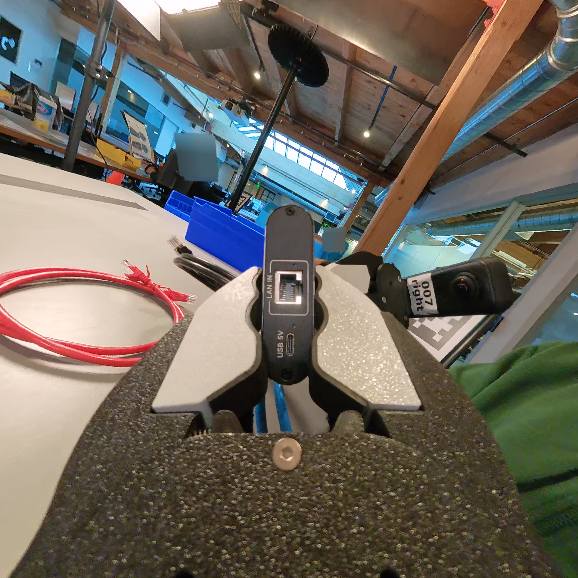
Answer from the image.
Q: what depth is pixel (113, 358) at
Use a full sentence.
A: From the lens, pixel (113, 358) is about 0.18 m away.
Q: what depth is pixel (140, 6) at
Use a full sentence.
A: From the lens, pixel (140, 6) is about 0.58 m away.
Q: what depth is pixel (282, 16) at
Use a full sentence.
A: From the lens, pixel (282, 16) is about 3.10 m away.
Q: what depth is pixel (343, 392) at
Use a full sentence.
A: From the lens, pixel (343, 392) is about 0.07 m away.
